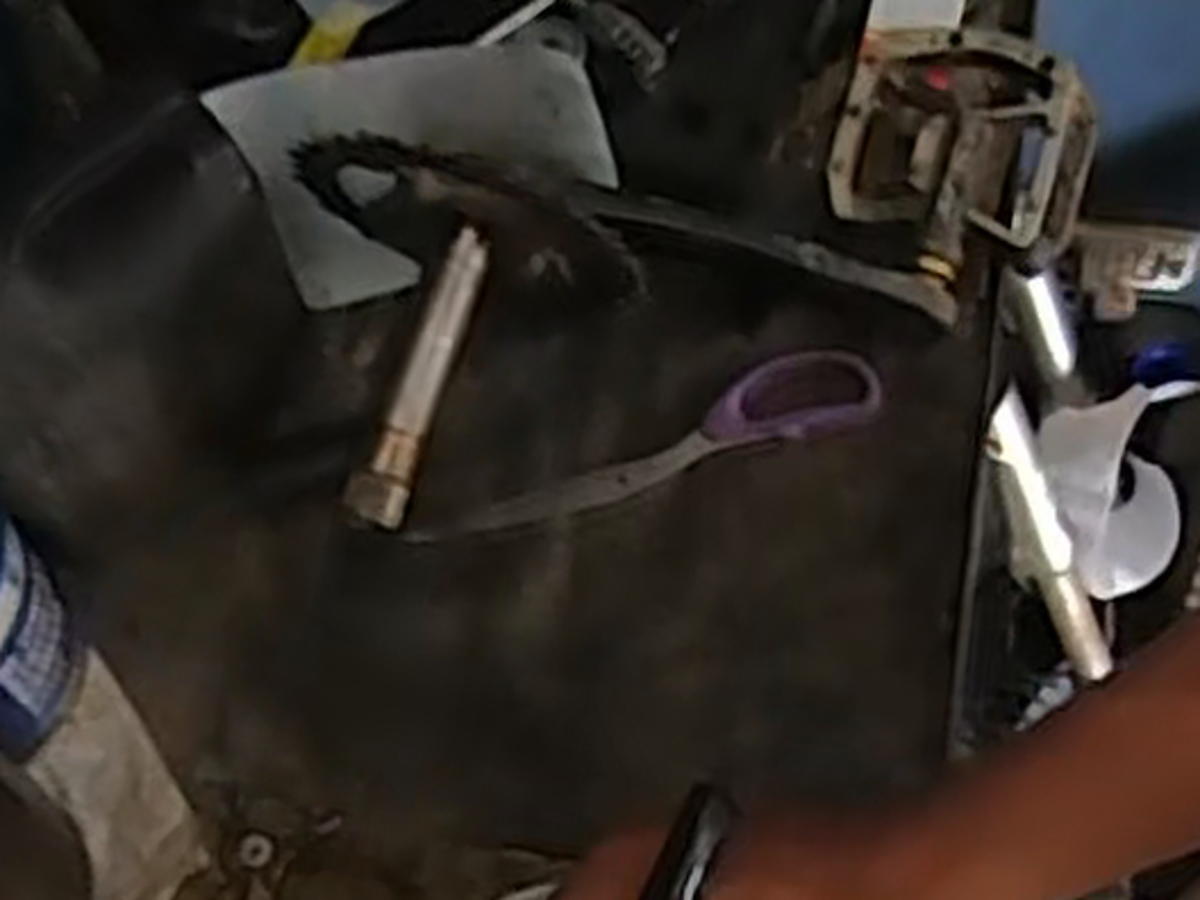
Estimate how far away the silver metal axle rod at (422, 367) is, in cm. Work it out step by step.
Edges: (466, 225), (368, 525)
True size across the line of sight ≈ 11.8 cm
Apparent size = √((466 - 368)² + (525 - 225)²) = 316 px
Focal length ≈ 1690 px
Distance = focal length · true size / apparent size = 1690 · 11.8 / 316 = 63.1 cm
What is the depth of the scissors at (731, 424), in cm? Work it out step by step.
Edges: (401, 532), (881, 379)
True size across the line of sight ≈ 19.9 cm
Apparent size = √((881 - 401)² + (532 - 379)²) = 504 px
Distance = focal length · true size / apparent size = 1690 · 19.9 / 504 = 66.7 cm
